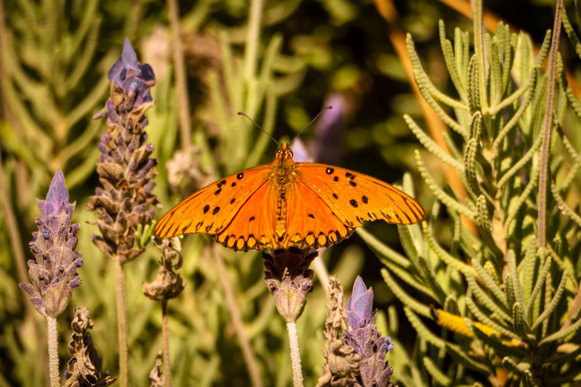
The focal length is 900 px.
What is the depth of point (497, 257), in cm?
25.5
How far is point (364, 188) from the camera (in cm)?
25.7
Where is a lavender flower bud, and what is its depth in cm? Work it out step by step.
Location: (125, 159)
Opposite edges: (122, 262), (127, 39)
Size in pixels = √((127 - 122)² + (262 - 39)²) = 223 px
True size ≈ 5.8 cm
Depth = focal length · true size / size in pixels = 900 · 5.8 / 223 = 23.4 cm
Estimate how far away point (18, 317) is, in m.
0.333
